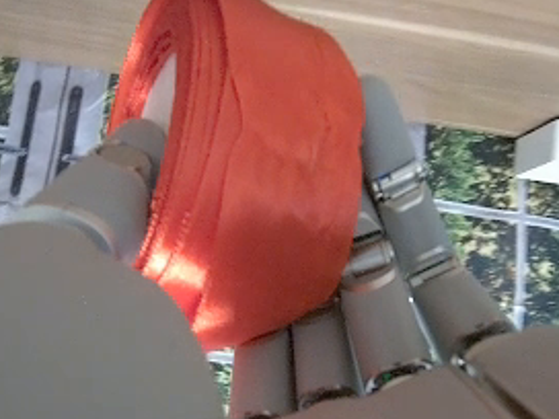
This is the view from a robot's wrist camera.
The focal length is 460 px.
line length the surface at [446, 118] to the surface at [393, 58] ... 142 millimetres
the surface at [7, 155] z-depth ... 511 millimetres
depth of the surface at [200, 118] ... 97 millimetres
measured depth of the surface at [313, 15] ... 404 millimetres
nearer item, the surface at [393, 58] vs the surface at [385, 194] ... the surface at [385, 194]
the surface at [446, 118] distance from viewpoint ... 559 millimetres
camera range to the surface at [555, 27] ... 387 millimetres
